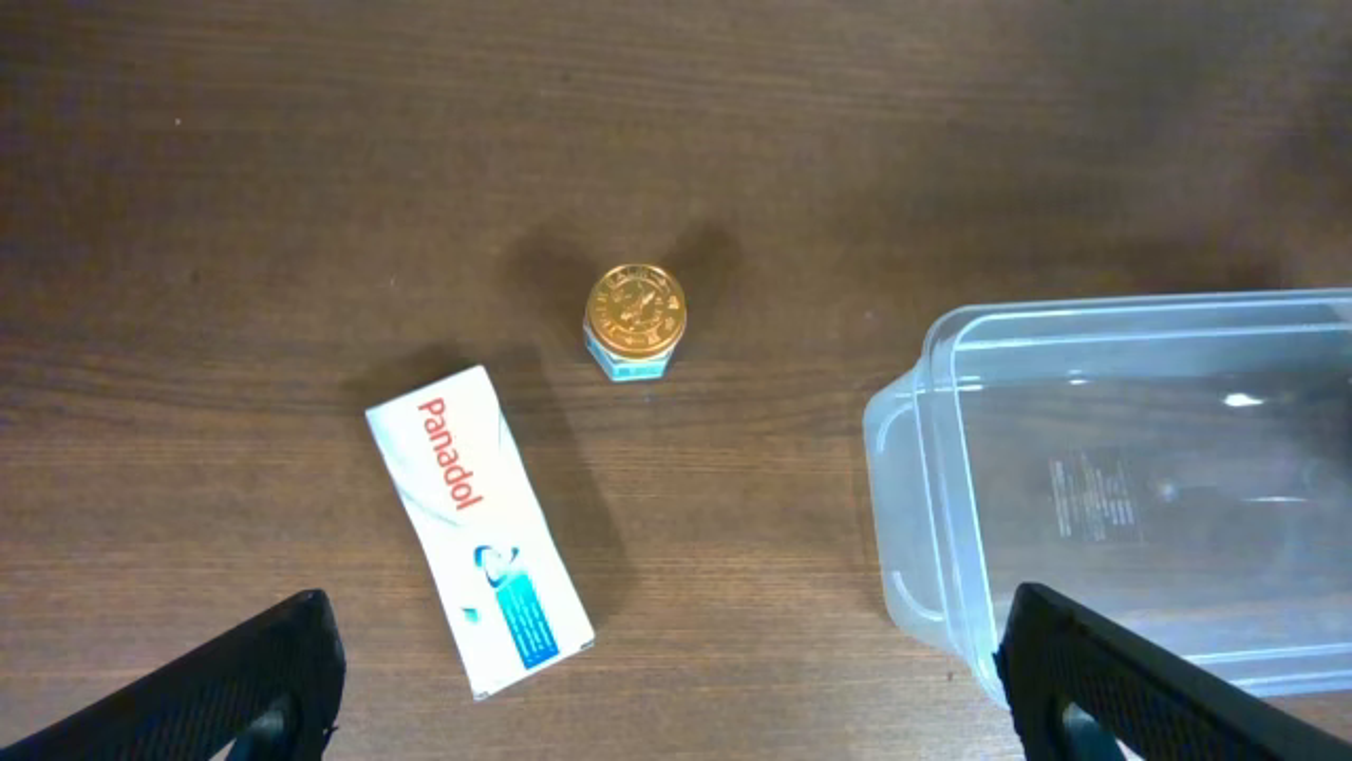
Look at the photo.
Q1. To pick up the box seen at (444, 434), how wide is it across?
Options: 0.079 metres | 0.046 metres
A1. 0.046 metres

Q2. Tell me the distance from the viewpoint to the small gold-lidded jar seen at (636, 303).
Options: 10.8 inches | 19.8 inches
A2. 10.8 inches

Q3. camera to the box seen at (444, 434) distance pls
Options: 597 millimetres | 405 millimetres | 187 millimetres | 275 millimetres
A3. 275 millimetres

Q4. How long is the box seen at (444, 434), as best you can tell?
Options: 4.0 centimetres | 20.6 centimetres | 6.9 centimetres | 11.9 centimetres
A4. 11.9 centimetres

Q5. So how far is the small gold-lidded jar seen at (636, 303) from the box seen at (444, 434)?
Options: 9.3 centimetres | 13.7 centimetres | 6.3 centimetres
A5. 9.3 centimetres

